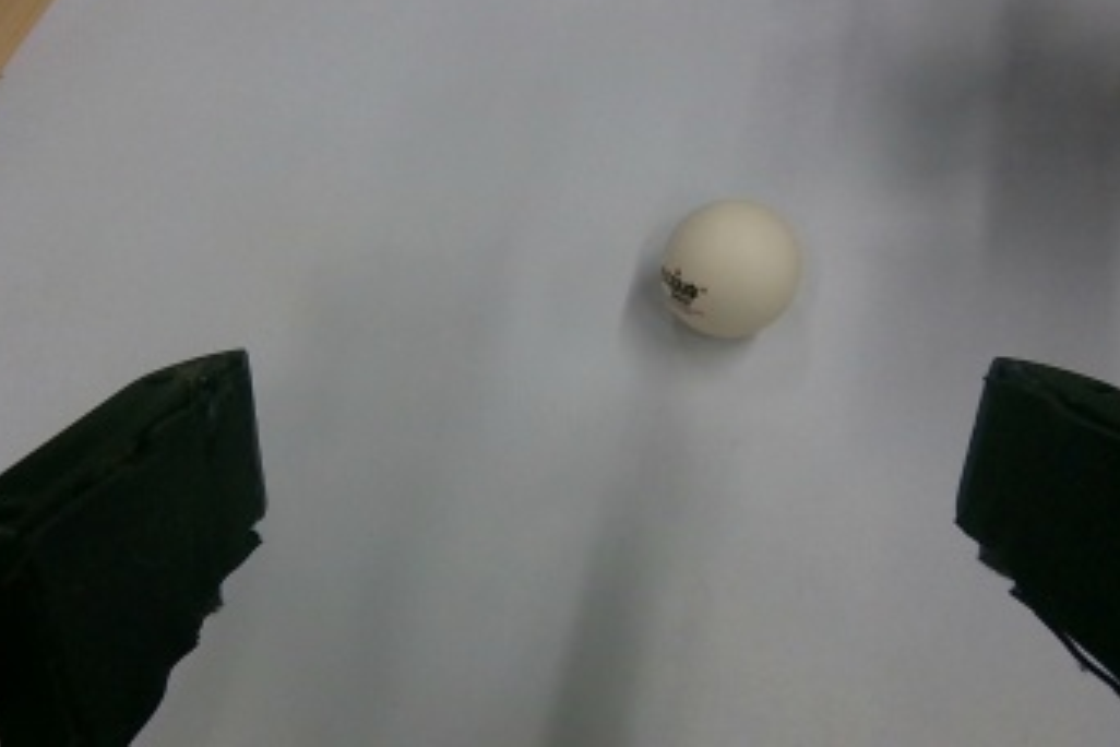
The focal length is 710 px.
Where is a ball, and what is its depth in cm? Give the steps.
Position in the image: (728, 267)
Edge pixels: (680, 318), (777, 221)
Size in the image = sqrt((777 - 680)^2 + (318 - 221)^2) = 137 px
Real size ≈ 3.8 cm
Distance = focal length * real size / size in the image = 710 * 3.8 / 137 = 19.7 cm
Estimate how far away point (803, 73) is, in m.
0.27
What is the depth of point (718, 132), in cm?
25.6
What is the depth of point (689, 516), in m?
0.20
